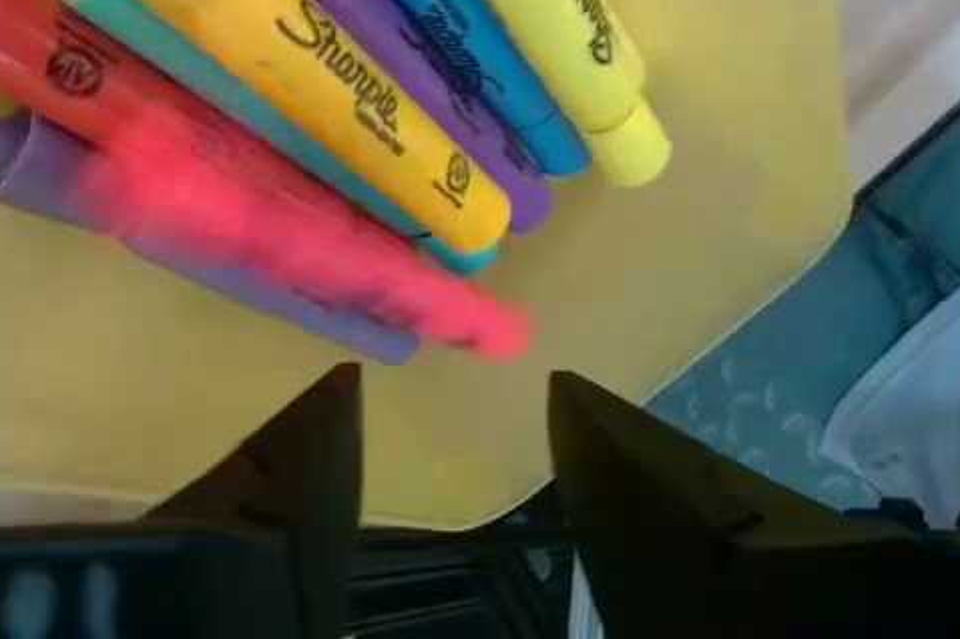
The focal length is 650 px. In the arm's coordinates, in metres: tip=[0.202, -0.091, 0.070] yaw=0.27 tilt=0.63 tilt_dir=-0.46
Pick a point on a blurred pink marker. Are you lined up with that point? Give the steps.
Blurred pink marker: pixel (300, 236)
Spot straight below the gripper: (359, 255)
Gap right in the picture ≈ -0.012 m
Gap up in the picture ≈ 0.010 m
Picture right, in the arm's axes = (cos(yaw), sin(yaw)) = (cos(0.27), sin(0.27)) = (0.964, 0.267)
Picture up, in the arm's axes = (-sin(yaw), cos(yaw)) = (-0.267, 0.964)
Move = gap right * picture right + gap up * picture up = -0.012 * (0.964, 0.267) + 0.010 * (-0.267, 0.964) = (-0.014, 0.006) m
New position = tip + move = (0.202, -0.091) + (-0.014, 0.006) = (0.188, -0.085) m
Distance to move = sqrt((-0.014)^2 + 0.006^2) = 0.015 m
Lined up (within 0.02 m)? 0.015 < 0.02, so yes
